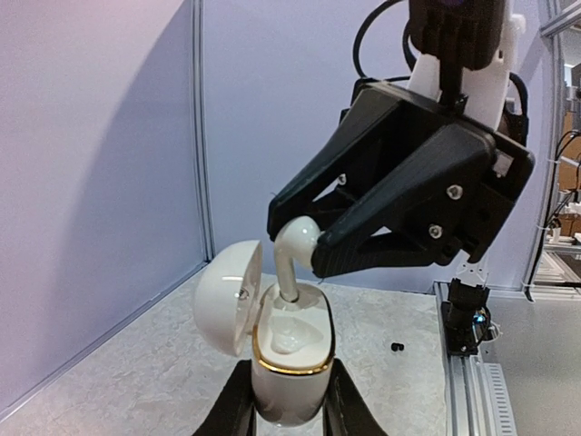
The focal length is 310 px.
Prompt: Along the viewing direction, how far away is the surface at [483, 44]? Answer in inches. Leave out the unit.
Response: 3.4

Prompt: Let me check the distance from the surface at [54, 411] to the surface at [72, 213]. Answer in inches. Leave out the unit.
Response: 15.7

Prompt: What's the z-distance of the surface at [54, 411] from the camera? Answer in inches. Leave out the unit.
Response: 14.4

